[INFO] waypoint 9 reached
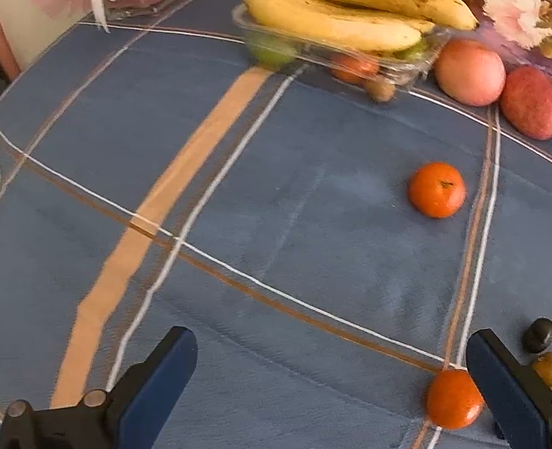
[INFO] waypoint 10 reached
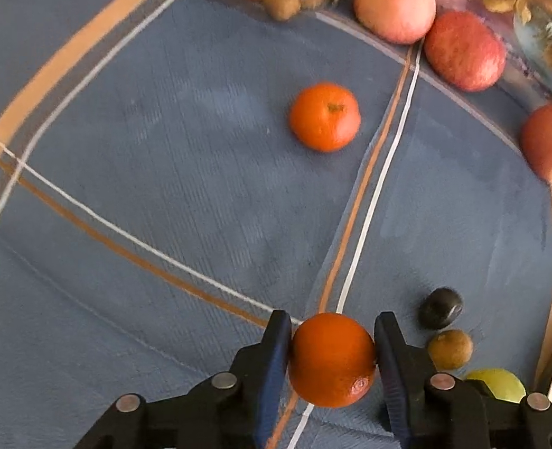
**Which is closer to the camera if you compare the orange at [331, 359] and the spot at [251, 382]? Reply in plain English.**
Should be the spot at [251, 382].

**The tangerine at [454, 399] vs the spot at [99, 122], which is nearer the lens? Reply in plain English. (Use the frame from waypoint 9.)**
Pretty sure it's the tangerine at [454, 399].

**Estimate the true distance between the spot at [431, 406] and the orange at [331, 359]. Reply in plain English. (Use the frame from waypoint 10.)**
Straight line: 3.9cm.

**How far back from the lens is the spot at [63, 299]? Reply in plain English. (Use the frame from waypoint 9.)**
Roughly 19.5cm from the viewpoint.

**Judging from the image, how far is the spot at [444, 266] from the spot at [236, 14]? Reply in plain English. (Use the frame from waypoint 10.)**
approx 22.9cm

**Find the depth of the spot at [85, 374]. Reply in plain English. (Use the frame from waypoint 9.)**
The camera is 17.2cm from the spot at [85, 374].

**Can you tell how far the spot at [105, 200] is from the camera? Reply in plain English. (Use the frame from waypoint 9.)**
22.9cm from the camera.

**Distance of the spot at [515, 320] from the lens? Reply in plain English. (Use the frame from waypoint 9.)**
The spot at [515, 320] sits about 17.1cm away.

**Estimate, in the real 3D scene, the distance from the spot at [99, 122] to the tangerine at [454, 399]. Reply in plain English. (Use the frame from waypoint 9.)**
My estimate is 35.3cm.

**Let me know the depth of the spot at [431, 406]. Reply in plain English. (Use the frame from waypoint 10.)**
6.3cm from the camera.

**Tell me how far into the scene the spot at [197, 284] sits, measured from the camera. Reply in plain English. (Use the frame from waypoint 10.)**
14.8cm, roughly.

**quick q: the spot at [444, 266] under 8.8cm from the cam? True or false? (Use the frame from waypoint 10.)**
False.

